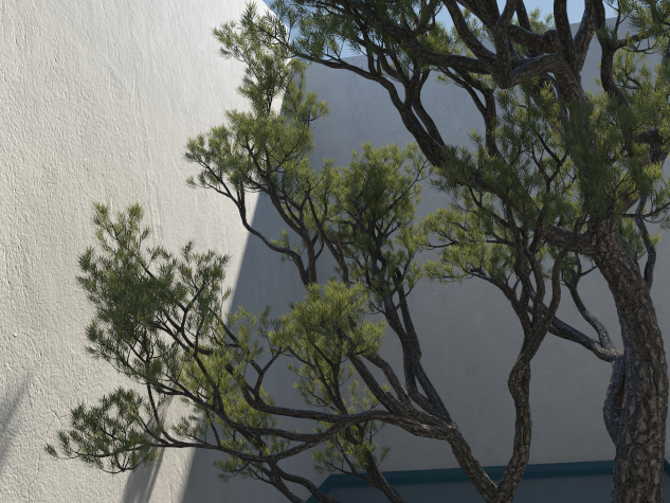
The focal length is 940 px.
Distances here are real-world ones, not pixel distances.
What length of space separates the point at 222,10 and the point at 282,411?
9.02 feet

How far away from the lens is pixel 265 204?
528cm

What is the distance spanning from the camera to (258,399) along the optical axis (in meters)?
2.69

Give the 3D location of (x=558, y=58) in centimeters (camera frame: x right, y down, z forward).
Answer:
(61, -53, 265)

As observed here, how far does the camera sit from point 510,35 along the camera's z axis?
2845 mm

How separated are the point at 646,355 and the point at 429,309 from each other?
3.08 metres

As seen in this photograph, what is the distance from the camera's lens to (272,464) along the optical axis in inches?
132

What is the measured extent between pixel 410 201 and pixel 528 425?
3.78ft

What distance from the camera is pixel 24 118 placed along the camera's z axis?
2.71 meters

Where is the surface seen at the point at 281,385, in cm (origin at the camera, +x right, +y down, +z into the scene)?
(-30, 75, 521)

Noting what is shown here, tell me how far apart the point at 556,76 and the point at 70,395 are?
170 centimetres

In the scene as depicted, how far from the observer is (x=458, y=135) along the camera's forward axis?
6.13 metres

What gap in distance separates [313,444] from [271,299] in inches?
97.5

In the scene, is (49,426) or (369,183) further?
(369,183)

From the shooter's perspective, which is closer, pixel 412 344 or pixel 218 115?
pixel 412 344

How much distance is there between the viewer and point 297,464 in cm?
540

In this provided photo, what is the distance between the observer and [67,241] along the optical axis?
9.44 feet

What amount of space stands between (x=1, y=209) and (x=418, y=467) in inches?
165

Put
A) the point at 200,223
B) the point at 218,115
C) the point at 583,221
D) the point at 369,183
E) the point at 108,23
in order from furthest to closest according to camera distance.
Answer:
the point at 218,115
the point at 200,223
the point at 369,183
the point at 108,23
the point at 583,221

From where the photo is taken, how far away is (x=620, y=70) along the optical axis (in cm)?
351

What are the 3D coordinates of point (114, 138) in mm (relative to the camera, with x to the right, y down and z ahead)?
(-778, -398, 3328)

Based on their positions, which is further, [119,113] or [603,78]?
[119,113]

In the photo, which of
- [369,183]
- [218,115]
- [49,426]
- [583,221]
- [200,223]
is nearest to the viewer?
[583,221]
